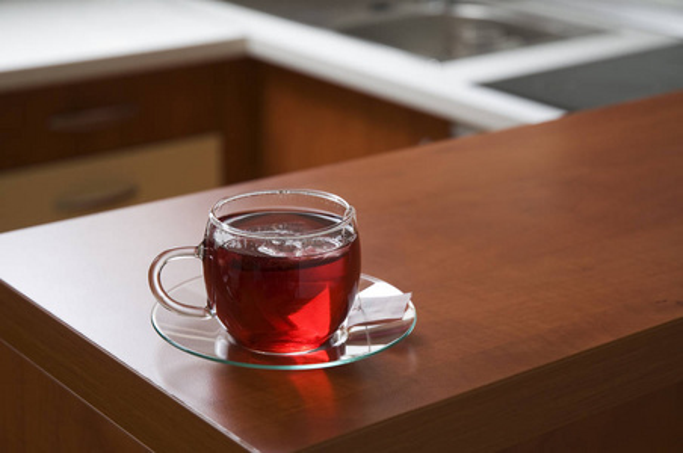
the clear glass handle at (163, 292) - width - 33 millimetres
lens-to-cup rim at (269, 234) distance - 956 millimetres
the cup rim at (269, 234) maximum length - 81 millimetres
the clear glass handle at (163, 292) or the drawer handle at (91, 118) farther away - The drawer handle
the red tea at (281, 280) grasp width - 83 millimetres
